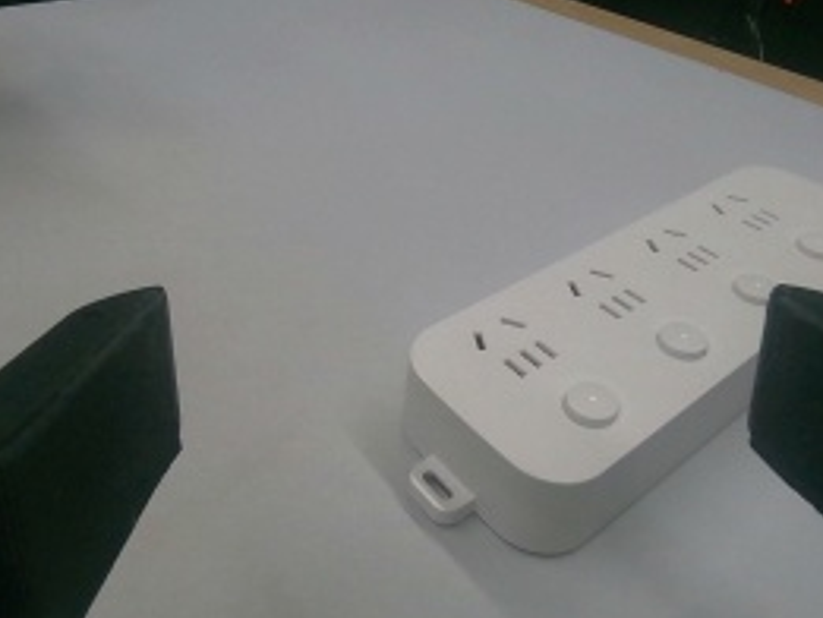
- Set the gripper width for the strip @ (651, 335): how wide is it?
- Around 0.070 m
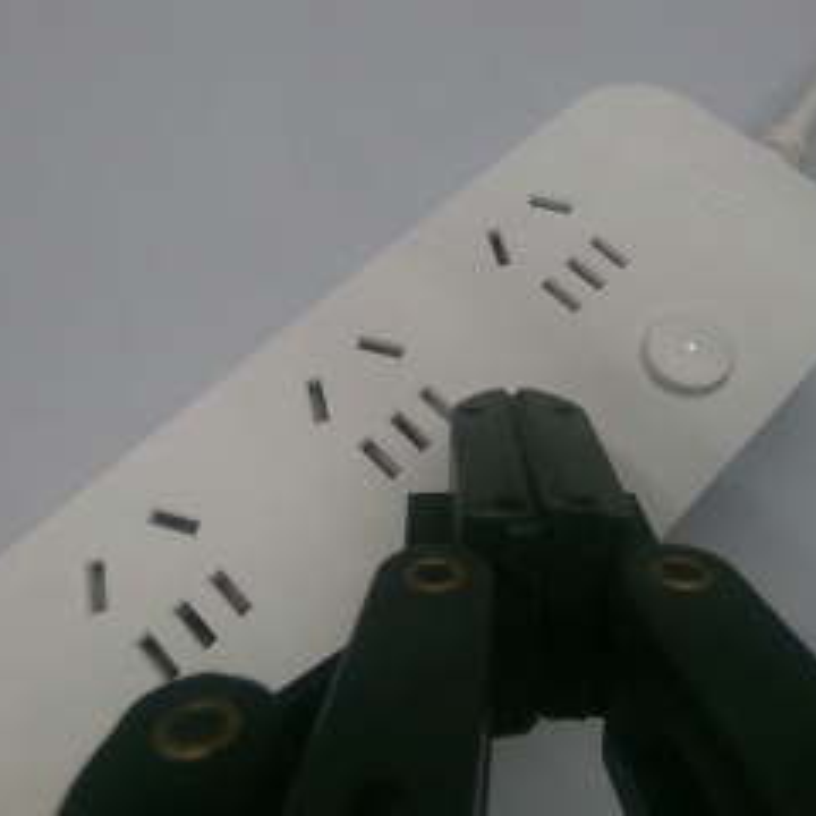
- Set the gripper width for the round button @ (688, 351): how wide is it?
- Around 0.014 m
